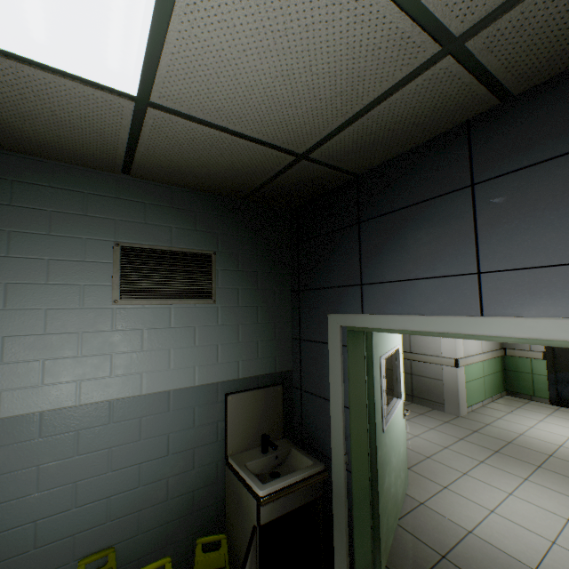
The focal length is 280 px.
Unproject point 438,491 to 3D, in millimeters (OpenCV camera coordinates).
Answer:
(1868, 2503, 3445)

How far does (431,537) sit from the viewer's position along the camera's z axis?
277 centimetres

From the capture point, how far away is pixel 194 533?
2.30 m

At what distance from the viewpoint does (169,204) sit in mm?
2375

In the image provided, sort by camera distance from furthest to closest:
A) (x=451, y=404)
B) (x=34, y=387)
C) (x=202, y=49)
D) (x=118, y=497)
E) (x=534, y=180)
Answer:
(x=451, y=404)
(x=118, y=497)
(x=34, y=387)
(x=534, y=180)
(x=202, y=49)

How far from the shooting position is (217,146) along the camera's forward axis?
1.82 m

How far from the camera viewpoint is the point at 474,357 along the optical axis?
6156mm

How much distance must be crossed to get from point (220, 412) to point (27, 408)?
131 centimetres

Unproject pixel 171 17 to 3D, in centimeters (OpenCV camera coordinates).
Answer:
(-41, -95, 102)

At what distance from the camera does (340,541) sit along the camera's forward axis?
2.28 m

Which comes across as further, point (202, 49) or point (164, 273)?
point (164, 273)

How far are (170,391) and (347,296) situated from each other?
1.62 metres

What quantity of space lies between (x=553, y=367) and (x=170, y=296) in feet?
26.5

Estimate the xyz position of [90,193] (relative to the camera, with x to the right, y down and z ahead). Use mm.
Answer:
(-1416, -664, 2074)

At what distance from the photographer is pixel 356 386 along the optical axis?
7.65 ft

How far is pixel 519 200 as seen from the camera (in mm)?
1392

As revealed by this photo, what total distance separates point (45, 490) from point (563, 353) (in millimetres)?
8828

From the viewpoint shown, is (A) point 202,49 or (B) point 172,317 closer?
(A) point 202,49

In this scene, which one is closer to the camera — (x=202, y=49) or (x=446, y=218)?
(x=202, y=49)

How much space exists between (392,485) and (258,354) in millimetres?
1872

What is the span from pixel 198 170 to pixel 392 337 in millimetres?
2585

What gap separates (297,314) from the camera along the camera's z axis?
114 inches

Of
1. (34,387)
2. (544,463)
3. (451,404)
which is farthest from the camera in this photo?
(451,404)
